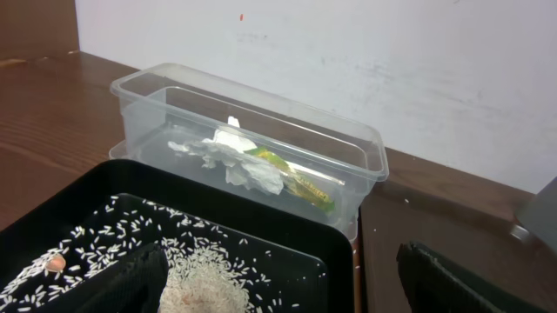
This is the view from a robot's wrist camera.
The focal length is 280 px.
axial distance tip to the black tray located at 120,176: 196 millimetres
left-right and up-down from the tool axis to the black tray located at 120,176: 176 millimetres left, 84 millimetres down
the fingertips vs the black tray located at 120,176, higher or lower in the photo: lower
